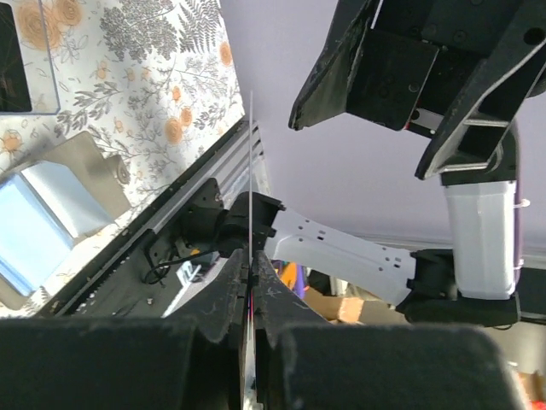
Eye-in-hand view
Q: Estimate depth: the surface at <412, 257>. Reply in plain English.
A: 49.3 cm from the camera.
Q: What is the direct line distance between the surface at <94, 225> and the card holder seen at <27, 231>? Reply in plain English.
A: That's roughly 6.7 cm.
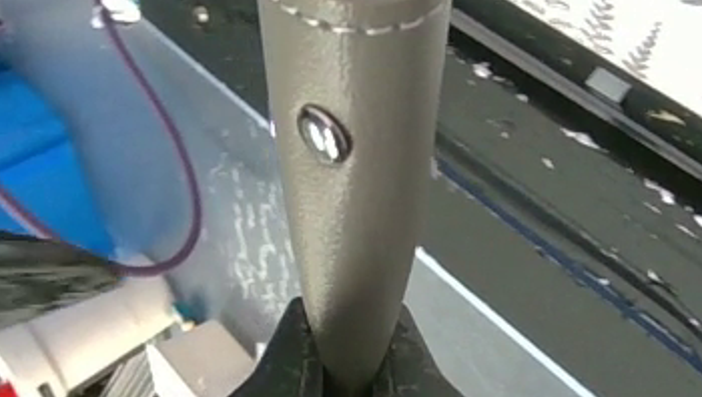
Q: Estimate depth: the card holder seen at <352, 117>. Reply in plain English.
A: 8.3 cm from the camera.
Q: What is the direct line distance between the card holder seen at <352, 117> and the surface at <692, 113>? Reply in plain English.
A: That's roughly 21.7 cm.
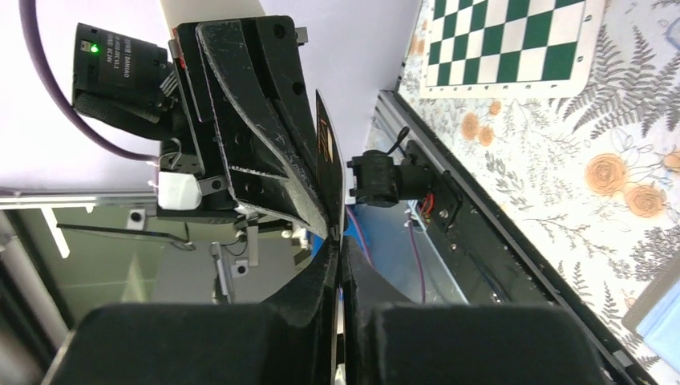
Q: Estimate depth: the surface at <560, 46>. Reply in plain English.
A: 36.5 cm from the camera.
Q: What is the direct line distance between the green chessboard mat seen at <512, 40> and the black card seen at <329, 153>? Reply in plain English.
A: That's roughly 39.3 cm.
